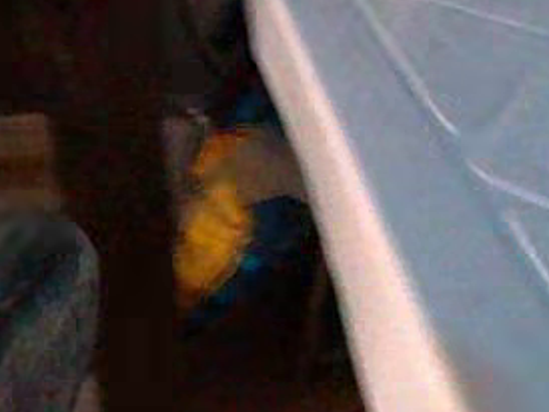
Point (469, 95) appears at a camera distance of 25 cm.
Between point (67, 101) and point (215, 171), the lens is nearest to point (67, 101).
In the real scene, point (67, 101) and point (119, 3) are separated by 6 cm, point to point.
The distance between the lens and point (91, 11) is 35 cm.
Point (317, 111) appears at a camera distance of 25 cm.
Along the camera's viewing axis, point (387, 239) is 19 cm out.
The distance between the camera and point (119, 3) comes out to 35 cm.
The real-world distance between point (387, 239) and point (215, 171) is approximately 63 cm.
